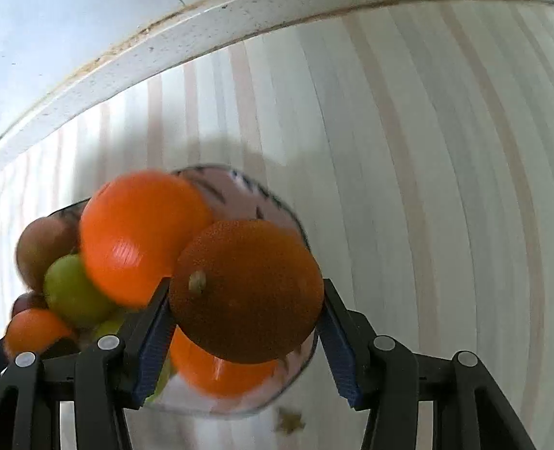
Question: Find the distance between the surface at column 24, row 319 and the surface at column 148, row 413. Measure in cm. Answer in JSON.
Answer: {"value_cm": 12.9}

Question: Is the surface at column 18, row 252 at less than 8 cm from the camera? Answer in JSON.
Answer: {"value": false}

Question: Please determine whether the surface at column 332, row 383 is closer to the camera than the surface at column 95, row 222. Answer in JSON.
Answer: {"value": false}

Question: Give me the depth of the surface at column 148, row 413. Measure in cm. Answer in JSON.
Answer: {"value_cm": 19.8}

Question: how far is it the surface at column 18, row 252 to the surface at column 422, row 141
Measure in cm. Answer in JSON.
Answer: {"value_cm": 30.6}

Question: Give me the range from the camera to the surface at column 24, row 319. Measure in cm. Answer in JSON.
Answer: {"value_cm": 13.3}

